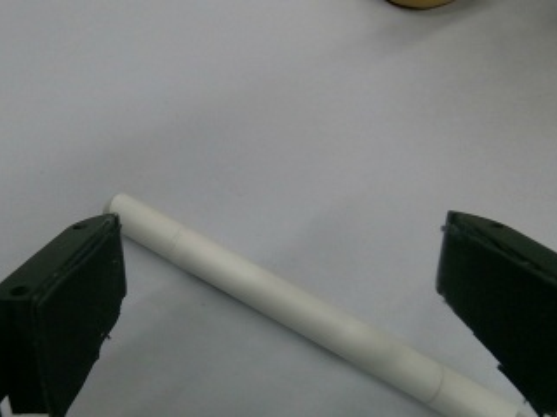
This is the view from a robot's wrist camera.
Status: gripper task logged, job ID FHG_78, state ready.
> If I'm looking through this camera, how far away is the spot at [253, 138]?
The spot at [253, 138] sits about 0.164 m away.
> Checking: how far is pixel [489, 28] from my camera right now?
That's 0.234 m.
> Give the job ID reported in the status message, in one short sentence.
The job ID is FHG_78.
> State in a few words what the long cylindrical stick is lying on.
A plain pale surface
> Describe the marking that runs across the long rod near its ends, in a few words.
Thin seam lines around it
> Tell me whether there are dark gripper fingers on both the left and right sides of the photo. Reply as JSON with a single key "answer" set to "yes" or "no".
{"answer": "yes"}
